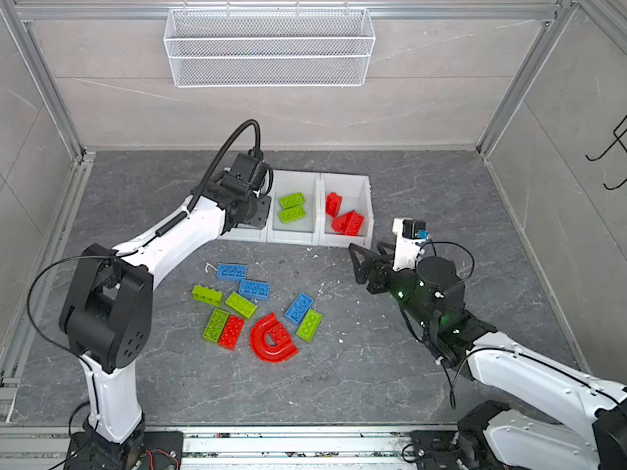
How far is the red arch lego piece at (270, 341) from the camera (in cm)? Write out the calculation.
Opposite edges: (257, 321), (283, 361)
Real span ~ 9.4 cm
Span in pixels = sqrt((283 - 257)**2 + (361 - 321)**2) = 48 px
Focal length ~ 430 px
Depth = focal length * real span / span in pixels = 430 * 9.4 / 48 = 84.2 cm
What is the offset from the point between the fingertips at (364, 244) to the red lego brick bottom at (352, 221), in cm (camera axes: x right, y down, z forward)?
1.4, -3.1, 17.7
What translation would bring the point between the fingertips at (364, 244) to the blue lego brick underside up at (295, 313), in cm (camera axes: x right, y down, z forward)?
-13.2, 15.5, 6.1
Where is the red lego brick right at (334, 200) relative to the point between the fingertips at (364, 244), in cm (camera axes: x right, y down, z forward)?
-2.6, -7.9, 20.1
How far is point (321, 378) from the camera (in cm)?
83.8
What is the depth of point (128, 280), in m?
0.487
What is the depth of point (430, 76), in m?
1.089
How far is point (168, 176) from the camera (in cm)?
117.3
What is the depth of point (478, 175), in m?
1.183
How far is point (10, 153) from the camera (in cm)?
96.1
